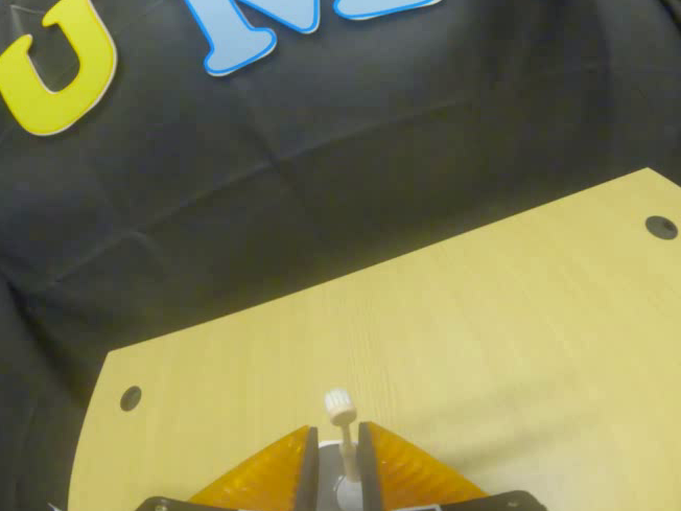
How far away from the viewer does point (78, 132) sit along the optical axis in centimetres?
42.6

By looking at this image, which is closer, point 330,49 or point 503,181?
point 330,49

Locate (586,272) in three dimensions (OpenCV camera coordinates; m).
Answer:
(0.322, 0.019, 0.355)

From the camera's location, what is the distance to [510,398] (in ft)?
0.926

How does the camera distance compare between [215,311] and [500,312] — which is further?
[215,311]

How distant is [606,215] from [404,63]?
16.02 inches

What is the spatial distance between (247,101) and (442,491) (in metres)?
0.545

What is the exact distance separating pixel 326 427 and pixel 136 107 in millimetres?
602

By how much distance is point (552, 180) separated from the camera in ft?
1.787

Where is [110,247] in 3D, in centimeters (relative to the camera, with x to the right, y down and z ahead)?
(-47.5, -2.7, 57.9)

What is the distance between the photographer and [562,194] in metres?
0.565

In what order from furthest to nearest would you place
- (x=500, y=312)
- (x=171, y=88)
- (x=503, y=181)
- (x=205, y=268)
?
1. (x=205, y=268)
2. (x=503, y=181)
3. (x=171, y=88)
4. (x=500, y=312)

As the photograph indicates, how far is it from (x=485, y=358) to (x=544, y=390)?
0.082 meters

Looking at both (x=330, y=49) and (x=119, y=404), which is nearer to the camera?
(x=330, y=49)

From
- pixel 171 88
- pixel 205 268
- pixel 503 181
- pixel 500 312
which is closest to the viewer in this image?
pixel 500 312

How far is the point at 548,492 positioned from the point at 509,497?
0.787 feet

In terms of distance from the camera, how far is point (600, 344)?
0.904ft

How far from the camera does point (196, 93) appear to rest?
1.430ft

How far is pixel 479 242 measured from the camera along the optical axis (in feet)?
1.584

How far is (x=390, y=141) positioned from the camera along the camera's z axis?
1.656 ft

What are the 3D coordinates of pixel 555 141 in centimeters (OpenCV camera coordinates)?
(39.3, -24.3, 49.5)

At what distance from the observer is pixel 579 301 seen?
33.0 centimetres

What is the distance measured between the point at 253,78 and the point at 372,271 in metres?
0.390
